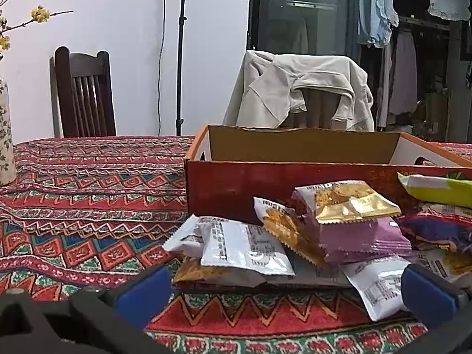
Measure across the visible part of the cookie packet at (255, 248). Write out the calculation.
True span ≈ 5.8 cm
Endpoints: (203, 241), (285, 253)
Span in the image = √((285 − 203)² + (253 − 241)²) = 83 px
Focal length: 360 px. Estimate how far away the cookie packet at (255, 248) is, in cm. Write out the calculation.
Distance from the camera = focal length × true span / span in the image = 360 × 5.8 / 83 = 25.2 cm
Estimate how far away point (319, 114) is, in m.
1.415
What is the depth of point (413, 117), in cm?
402.3
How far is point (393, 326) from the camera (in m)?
0.224
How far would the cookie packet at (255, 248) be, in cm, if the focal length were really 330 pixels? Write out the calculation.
Distance from the camera = focal length × true span / span in the image = 330 × 5.8 / 83 = 23.1 cm
